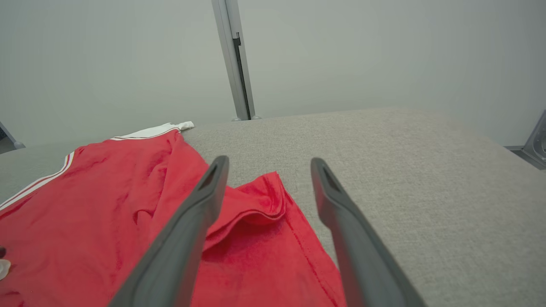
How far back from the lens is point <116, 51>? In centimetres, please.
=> 60.4 centimetres
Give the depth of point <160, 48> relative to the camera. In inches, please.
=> 23.5 inches
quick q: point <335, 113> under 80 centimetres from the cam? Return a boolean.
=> true
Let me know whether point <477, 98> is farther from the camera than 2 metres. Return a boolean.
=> false
